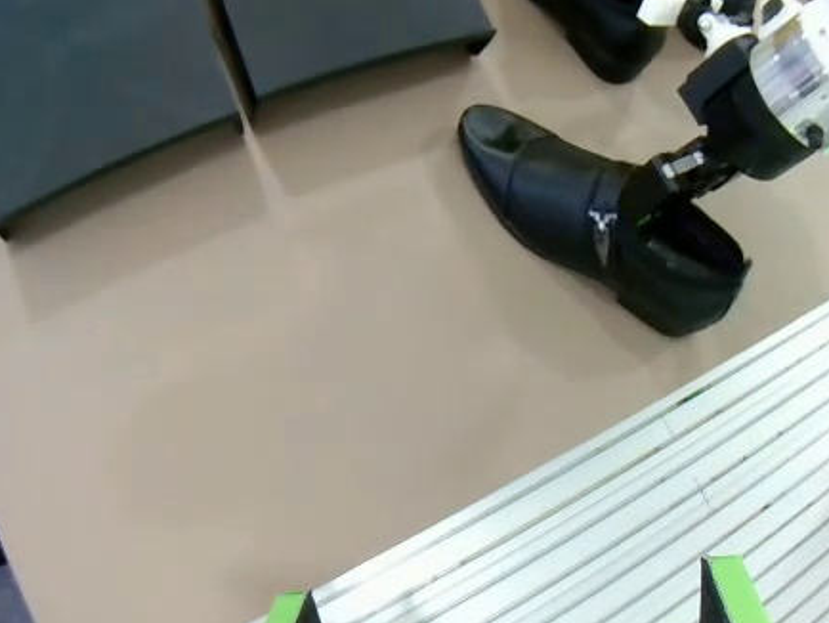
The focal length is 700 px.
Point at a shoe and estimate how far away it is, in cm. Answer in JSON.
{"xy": [675, 268], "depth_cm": 51.1}
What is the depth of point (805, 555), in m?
0.737
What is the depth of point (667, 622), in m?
0.680
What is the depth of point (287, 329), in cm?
51.3
